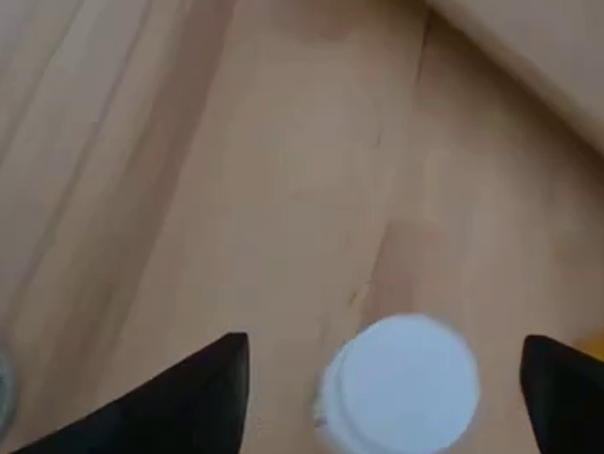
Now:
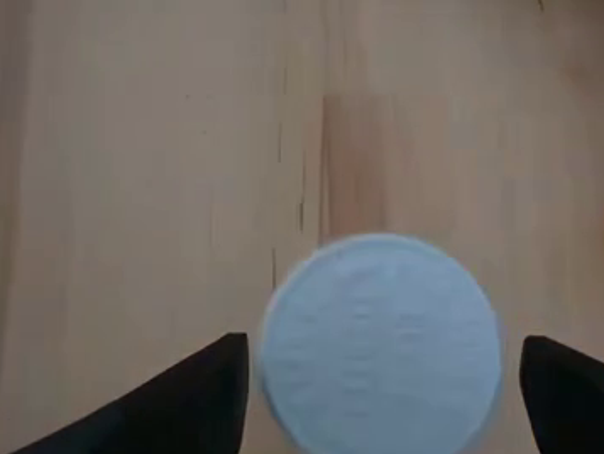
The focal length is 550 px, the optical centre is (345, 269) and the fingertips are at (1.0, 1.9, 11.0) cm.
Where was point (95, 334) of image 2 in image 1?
[190, 340]
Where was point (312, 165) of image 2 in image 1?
[369, 265]
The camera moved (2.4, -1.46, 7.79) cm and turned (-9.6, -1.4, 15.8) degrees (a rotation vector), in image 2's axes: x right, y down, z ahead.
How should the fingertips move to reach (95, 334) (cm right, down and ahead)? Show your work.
Match in image 1: (190, 340)
Lens distortion: small
Without the rotation = (190, 340) rotated by (9.6, 1.4, -15.8) degrees = (218, 285)
Shift in x = 218 - 95 = 123 px
Pixels from centre = 218 - 345 = -127 px
Depth = (focal length · move right - pixels from centre · move ahead) / shift = (550 · 2.4 - (-127) · 7.79) / 123 = (1320 - (-989.33)) / 123 = 2309.33 / 123 = 18.8 cm
Right of the camera = (x - centre x) · depth / focal length = (95 - 345) · 18.8 / 550 = -8.5 cm
Down from the camera = (y - centre y) · depth / focal length = (334 - 269) · 18.8 / 550 = 2.2 cm
From the fingertips = (right, down, depth) - fingertips = (-8.5, 2.2, 18.8) - (1.0, 1.9, 11.0) = (-9.5, 0.3, 7.8) cm
Between the fingers? no
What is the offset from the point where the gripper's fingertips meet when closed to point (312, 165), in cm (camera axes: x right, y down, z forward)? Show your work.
Match in image 1: (369, 265)
Lens distortion: small
Without the rotation = (369, 265) rotated by (9.6, 1.4, -15.8) degrees = (368, 165)
Shift in x = 368 - 312 = 56 px
Pixels from centre = 368 - 345 = 23 px
Depth = (focal length · move right - pixels from centre · move ahead) / shift = (550 · 2.4 - 23 · 7.79) / 56 = (1320 - 179.17) / 56 = 1140.83 / 56 = 20.4 cm
Right of the camera = (x - centre x) · depth / focal length = (312 - 345) · 20.4 / 550 = -1.2 cm
Down from the camera = (y - centre y) · depth / focal length = (165 - 269) · 20.4 / 550 = -3.9 cm
From the fingertips = (right, down, depth) - fingertips = (-1.2, -3.9, 20.4) - (1.0, 1.9, 11.0) = (-2.2, -5.8, 9.4) cm
Between the fingers? no
